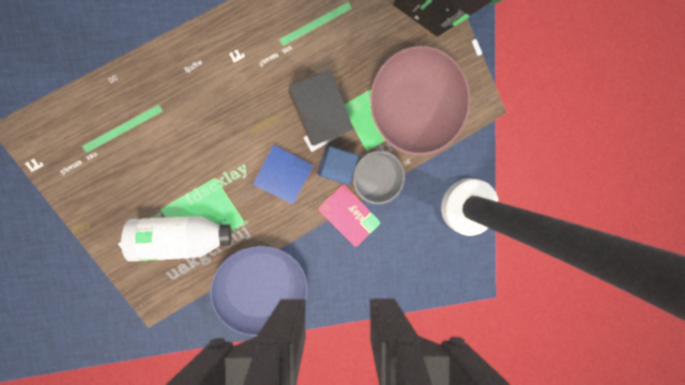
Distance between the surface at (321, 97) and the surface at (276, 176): 13.1 cm
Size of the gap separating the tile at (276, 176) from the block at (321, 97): 2.4 cm
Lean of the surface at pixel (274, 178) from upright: 90 degrees
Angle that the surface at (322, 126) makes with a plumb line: 90 degrees
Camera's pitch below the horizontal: 77 degrees
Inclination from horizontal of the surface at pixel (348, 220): 0 degrees
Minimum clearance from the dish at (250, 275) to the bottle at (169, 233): 1.3 cm
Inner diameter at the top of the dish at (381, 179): 7.4 cm
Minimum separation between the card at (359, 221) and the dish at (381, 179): 0.9 cm
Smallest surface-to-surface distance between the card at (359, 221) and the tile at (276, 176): 3.8 cm
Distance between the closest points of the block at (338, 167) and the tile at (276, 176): 0.9 cm
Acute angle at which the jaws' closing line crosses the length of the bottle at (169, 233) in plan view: 1 degree
